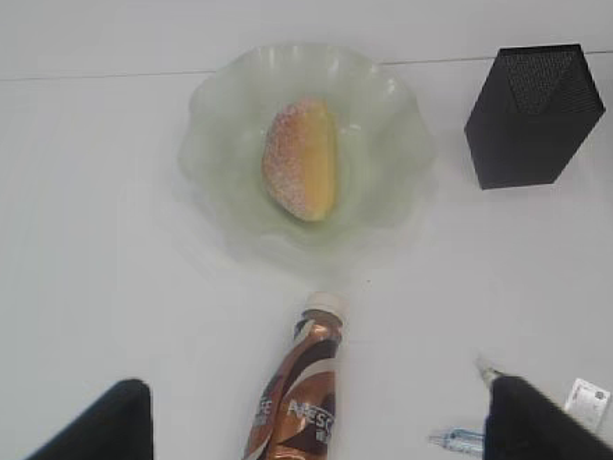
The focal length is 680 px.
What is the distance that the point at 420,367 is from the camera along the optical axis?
55.5cm

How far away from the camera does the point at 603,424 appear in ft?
1.778

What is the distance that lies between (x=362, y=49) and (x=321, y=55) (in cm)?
8.6

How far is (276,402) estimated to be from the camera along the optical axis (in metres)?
0.483

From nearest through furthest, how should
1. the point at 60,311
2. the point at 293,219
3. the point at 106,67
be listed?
the point at 60,311
the point at 293,219
the point at 106,67

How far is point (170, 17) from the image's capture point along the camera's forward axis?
0.721m

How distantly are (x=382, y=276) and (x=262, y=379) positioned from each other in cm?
13.7

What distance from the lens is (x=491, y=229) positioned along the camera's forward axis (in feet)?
2.037

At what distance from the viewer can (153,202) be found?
61.6cm

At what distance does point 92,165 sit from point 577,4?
54.0 centimetres

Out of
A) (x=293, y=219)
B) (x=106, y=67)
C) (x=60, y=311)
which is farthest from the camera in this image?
(x=106, y=67)

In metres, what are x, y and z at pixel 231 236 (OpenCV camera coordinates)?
(-0.065, 0.006, 0.598)

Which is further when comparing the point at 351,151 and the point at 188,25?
the point at 188,25

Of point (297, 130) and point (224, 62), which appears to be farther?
point (224, 62)

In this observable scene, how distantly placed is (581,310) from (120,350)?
1.270ft

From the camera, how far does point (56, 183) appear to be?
2.036ft

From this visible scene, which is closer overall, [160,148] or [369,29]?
[160,148]

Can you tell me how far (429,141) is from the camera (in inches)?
23.47

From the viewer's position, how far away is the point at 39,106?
0.659 metres

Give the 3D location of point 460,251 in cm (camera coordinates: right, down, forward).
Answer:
(13.7, 1.9, 60.8)

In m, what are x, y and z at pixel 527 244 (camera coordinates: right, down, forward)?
(0.198, 0.013, 0.615)

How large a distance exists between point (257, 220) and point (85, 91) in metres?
0.227

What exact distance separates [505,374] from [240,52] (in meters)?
0.404
